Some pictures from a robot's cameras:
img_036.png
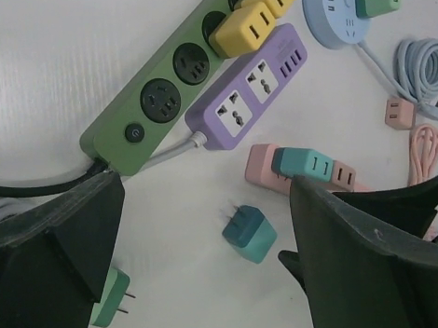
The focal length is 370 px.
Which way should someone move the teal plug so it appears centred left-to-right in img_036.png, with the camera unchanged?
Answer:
Left
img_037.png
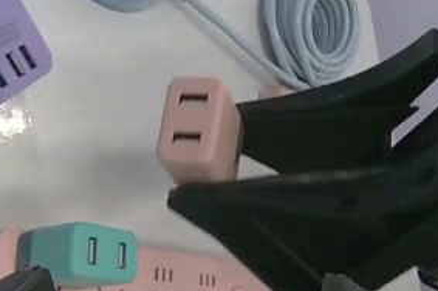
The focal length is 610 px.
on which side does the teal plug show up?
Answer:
Left
